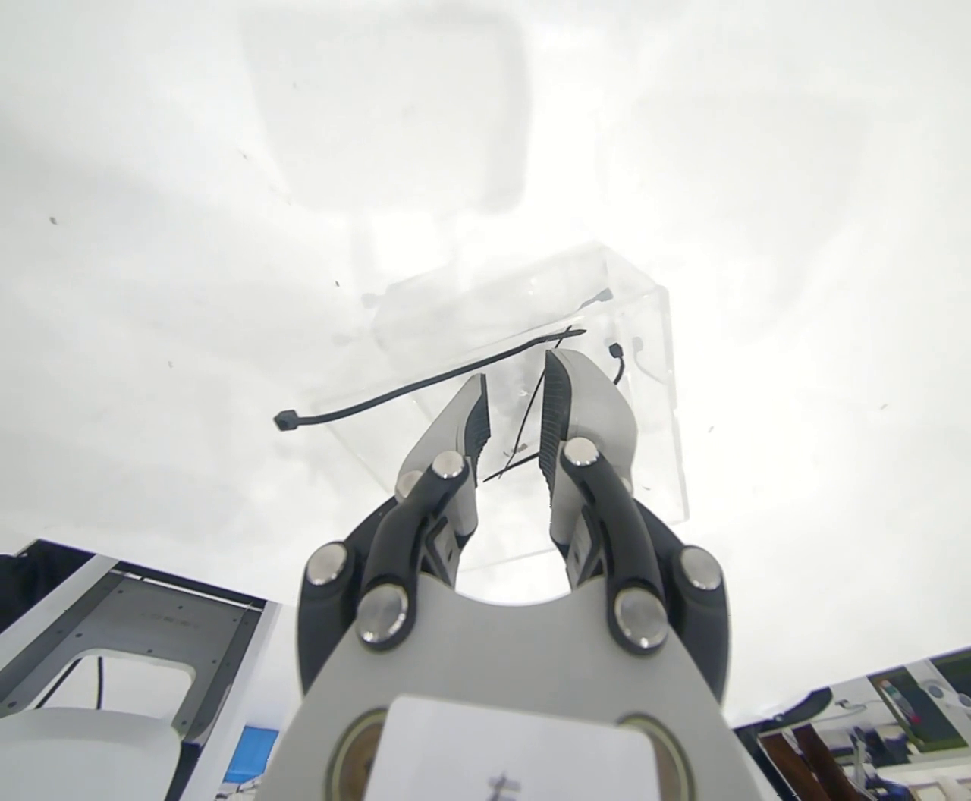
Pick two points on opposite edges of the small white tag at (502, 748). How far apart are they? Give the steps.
Physical span ~ 3.8 cm
Edge pixels: (378, 748), (652, 748)
Span in pixels = 652 - 378 = 274 px
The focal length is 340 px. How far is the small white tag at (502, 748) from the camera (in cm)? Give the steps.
Depth = focal length * physical span / span in pixels = 340 * 3.8 / 274 = 4.7 cm
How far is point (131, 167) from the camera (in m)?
0.093
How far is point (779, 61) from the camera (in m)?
0.087
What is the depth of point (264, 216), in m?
0.101
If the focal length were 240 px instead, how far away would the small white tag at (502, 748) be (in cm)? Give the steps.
Depth = focal length * physical span / span in pixels = 240 * 3.8 / 274 = 3.3 cm
